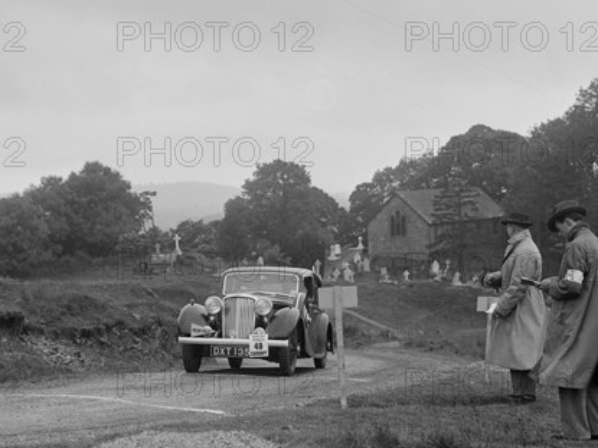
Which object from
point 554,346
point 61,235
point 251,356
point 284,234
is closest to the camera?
point 554,346

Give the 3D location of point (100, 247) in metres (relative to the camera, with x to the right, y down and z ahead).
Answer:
(-10.29, 1.20, 50.31)

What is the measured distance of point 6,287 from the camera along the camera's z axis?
70.1ft

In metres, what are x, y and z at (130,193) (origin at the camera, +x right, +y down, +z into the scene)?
(-9.84, -1.76, 56.81)

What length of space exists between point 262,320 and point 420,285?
4107cm

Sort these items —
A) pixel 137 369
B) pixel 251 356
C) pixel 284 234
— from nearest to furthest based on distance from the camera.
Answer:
pixel 251 356 → pixel 137 369 → pixel 284 234

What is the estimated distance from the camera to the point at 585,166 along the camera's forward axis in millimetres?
66086

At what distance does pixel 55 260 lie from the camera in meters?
46.2

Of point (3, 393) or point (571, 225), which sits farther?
point (3, 393)

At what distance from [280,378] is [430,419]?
20.1ft

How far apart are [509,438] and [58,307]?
45.3 ft

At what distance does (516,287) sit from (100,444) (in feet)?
18.4

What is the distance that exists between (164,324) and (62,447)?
17228mm

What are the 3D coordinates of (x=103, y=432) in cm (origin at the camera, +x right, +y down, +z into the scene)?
(-169, 180, 840)

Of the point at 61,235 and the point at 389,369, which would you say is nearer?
the point at 389,369

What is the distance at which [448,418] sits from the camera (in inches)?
395

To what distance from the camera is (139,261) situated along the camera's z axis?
42.3 meters

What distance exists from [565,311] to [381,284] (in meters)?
47.7

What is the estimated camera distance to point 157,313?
25368 millimetres

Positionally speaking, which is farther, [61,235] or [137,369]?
[61,235]

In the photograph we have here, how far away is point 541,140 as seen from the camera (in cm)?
7050

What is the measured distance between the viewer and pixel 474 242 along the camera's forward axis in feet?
235

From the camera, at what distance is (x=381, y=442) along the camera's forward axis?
8.09 m
